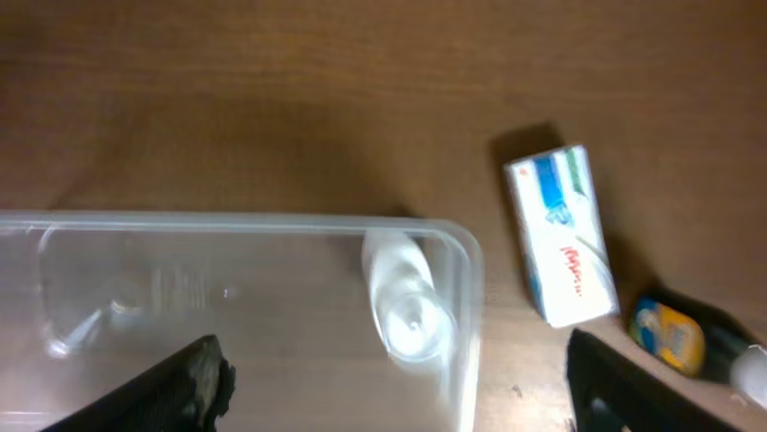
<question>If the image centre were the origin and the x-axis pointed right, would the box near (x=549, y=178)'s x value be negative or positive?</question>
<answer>positive</answer>
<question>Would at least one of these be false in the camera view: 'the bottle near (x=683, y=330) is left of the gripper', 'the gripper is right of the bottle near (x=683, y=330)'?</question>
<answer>yes</answer>
